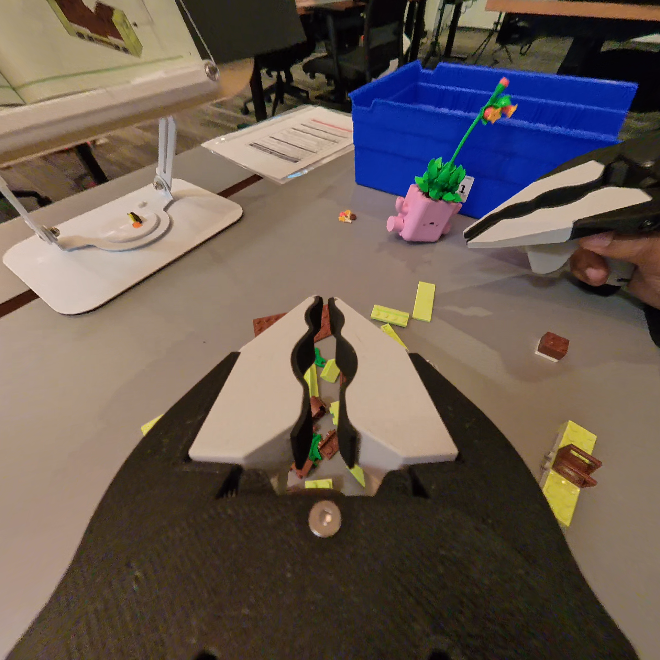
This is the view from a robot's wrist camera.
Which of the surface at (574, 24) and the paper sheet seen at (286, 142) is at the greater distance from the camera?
The surface at (574, 24)
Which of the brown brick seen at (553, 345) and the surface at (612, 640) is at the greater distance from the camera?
The brown brick seen at (553, 345)
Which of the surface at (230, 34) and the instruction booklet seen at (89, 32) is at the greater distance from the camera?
The surface at (230, 34)
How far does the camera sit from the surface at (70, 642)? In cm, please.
3.8cm
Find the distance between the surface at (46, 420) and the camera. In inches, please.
7.8in
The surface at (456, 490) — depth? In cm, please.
5.8cm
